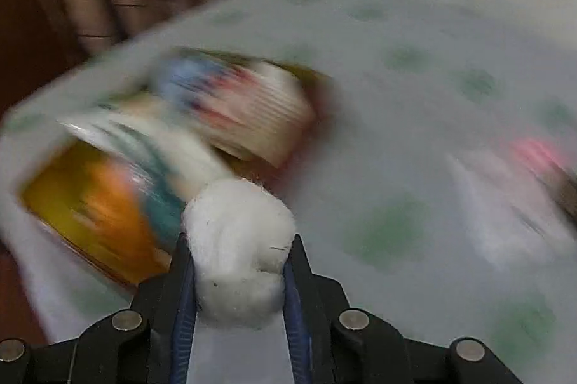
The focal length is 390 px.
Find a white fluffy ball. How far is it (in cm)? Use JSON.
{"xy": [238, 254], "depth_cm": 10.1}
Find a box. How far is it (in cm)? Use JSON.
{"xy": [178, 159], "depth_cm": 26.2}
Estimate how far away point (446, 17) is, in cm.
44.8
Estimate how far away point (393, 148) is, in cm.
30.8
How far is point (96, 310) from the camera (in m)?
0.25
